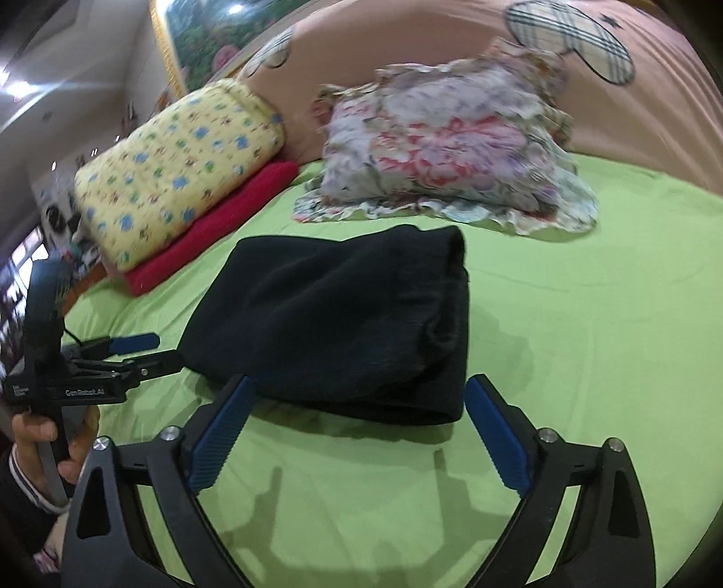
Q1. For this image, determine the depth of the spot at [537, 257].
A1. ~23.5 cm.

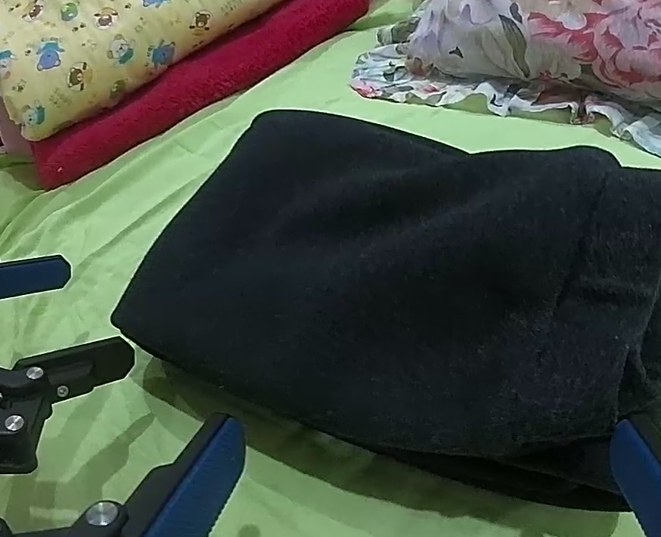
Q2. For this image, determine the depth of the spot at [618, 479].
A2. ~9.3 cm.

